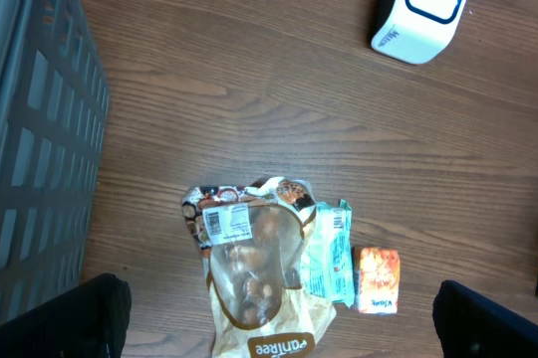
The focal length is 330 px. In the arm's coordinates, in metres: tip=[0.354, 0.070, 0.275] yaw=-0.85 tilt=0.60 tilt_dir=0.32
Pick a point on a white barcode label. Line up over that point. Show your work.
White barcode label: pixel (228, 227)
Going straight down, the gripper lands at: (215, 233)
Gap right in the picture ≈ 0.013 m
Gap up in the picture ≈ 0.007 m
Picture right, in the arm's axes = (cos(yaw), sin(yaw)) = (cos(-0.85), sin(-0.85)) = (0.660, -0.751)
Picture up, in the arm's axes = (-sin(yaw), cos(yaw)) = (0.751, 0.660)
Move = gap right * picture right + gap up * picture up = 0.013 * (0.660, -0.751) + 0.007 * (0.751, 0.660) = (0.014, -0.005) m
Target = tip + move = (0.354, 0.070) + (0.014, -0.005) = (0.368, 0.065) m
Length of the move = sqrt(0.014^2 + (-0.005)^2) = 0.015 m
Already lined up (within 0.02 m)? 0.015 < 0.02, so yes
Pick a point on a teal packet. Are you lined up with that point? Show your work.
Teal packet: pixel (325, 262)
Going straight down, the gripper lands at: (215, 233)
Gap right in the picture ≈ 0.126 m
Gap up in the picture ≈ -0.034 m
Picture right, in the arm's axes = (cos(yaw), sin(yaw)) = (cos(-0.85), sin(-0.85)) = (0.660, -0.751)
Picture up, in the arm's axes = (-sin(yaw), cos(yaw)) = (0.751, 0.660)
Move = gap right * picture right + gap up * picture up = 0.126 * (0.660, -0.751) + (-0.034) * (0.751, 0.660) = (0.058, -0.117) m
Target = tip + move = (0.354, 0.070) + (0.058, -0.117) = (0.412, -0.047) m
Length of the move = sqrt(0.058^2 + (-0.117)^2) = 0.131 m
Lined up (within 0.02 m)? 0.131 >= 0.02, so no
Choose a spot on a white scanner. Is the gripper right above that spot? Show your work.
White scanner: pixel (415, 25)
Going straight down, the gripper lands at: (215, 233)
Gap right in the picture ≈ 0.223 m
Gap up in the picture ≈ 0.246 m
Picture right, in the arm's axes = (cos(yaw), sin(yaw)) = (cos(-0.85), sin(-0.85)) = (0.660, -0.751)
Picture up, in the arm's axes = (-sin(yaw), cos(yaw)) = (0.751, 0.660)
Move = gap right * picture right + gap up * picture up = 0.223 * (0.660, -0.751) + 0.246 * (0.751, 0.660) = (0.332, -0.005) m
Target = tip + move = (0.354, 0.070) + (0.332, -0.005) = (0.686, 0.065) m
Length of the move = sqrt(0.332^2 + (-0.005)^2) = 0.332 m
Lined up (within 0.02 m)? 0.332 >= 0.02, so no
